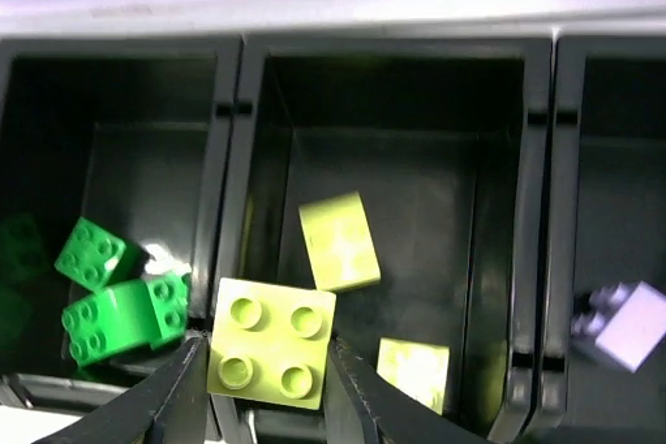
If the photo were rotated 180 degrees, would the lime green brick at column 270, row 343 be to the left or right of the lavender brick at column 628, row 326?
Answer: right
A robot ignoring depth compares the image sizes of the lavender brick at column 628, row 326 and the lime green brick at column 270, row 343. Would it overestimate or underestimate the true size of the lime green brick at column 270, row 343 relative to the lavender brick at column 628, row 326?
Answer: overestimate
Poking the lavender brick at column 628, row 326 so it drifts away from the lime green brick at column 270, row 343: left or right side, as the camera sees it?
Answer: left
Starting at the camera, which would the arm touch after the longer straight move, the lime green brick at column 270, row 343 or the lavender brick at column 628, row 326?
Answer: the lavender brick
